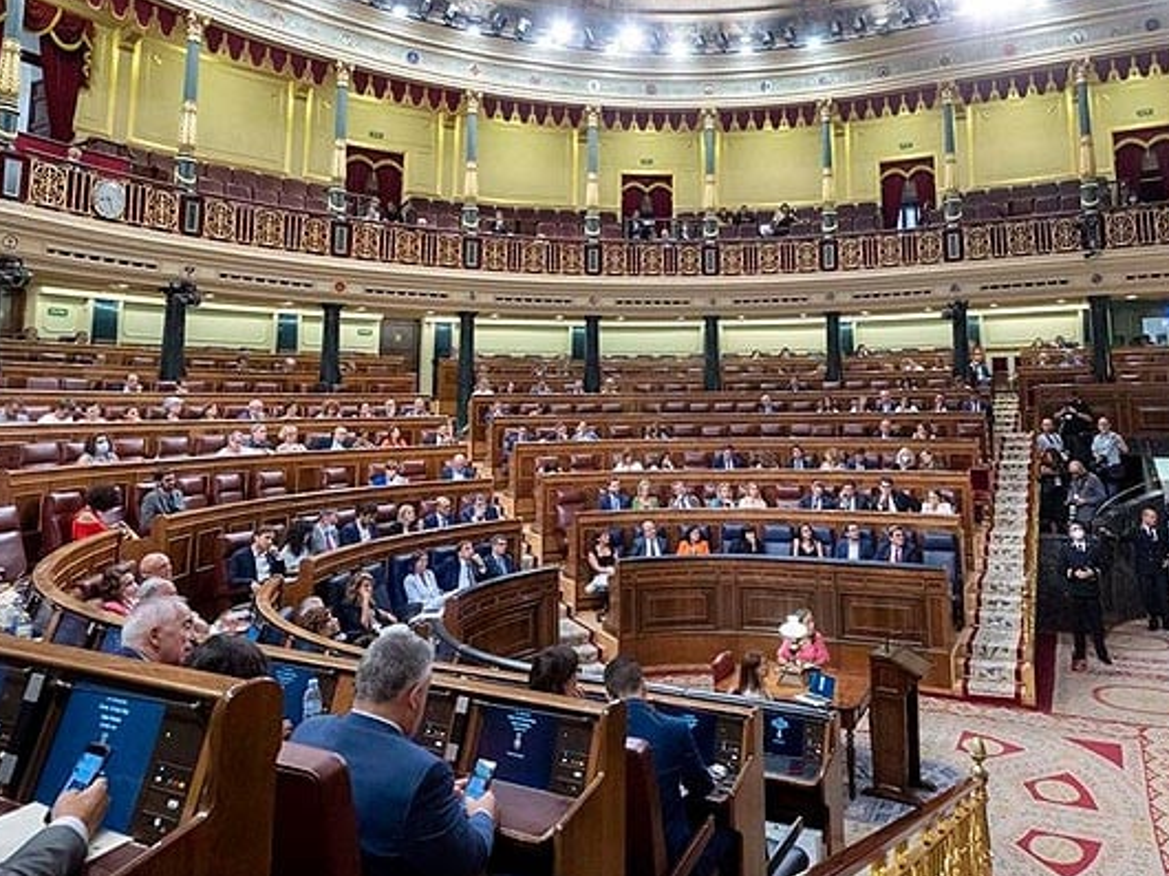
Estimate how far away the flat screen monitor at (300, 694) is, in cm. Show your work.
Edges: (272, 661), (294, 727)
Actual size ≈ 24.8 cm
Size in pixels = √((294 − 272)² + (727 − 661)²) = 70 px
Focal length ≈ 870 px
Distance from the camera = focal length × actual size / size in pixels = 870 × 24.8 / 70 = 308.2 cm
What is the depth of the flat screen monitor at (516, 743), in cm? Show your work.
Edges: (475, 743), (556, 757)
Actual size ≈ 25.4 cm
Size in pixels = √((556 − 475)² + (757 − 743)²) = 82 px
Distance from the camera = focal length × actual size / size in pixels = 870 × 25.4 / 82 = 269.5 cm
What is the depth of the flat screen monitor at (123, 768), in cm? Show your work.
Edges: (147, 695), (107, 830)
Actual size ≈ 27.2 cm
Size in pixels = √((147 − 107)² + (830 − 695)²) = 141 px
Distance from the camera = focal length × actual size / size in pixels = 870 × 27.2 / 141 = 167.8 cm
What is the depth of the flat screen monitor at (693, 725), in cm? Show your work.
Edges: (657, 701), (708, 763)
Actual size ≈ 34.2 cm
Size in pixels = √((708 − 657)² + (763 − 701)²) = 80 px
Distance from the camera = focal length × actual size / size in pixels = 870 × 34.2 / 80 = 371.9 cm
